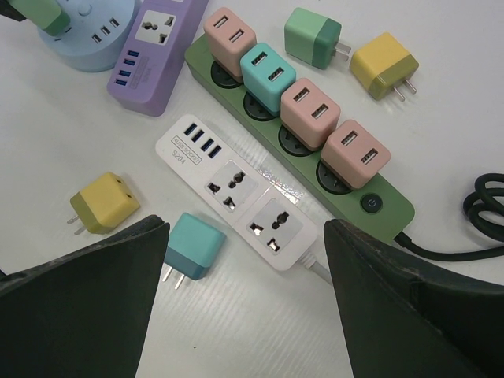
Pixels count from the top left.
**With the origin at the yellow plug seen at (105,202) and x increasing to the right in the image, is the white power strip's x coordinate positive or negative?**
positive

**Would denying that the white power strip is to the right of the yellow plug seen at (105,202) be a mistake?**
yes

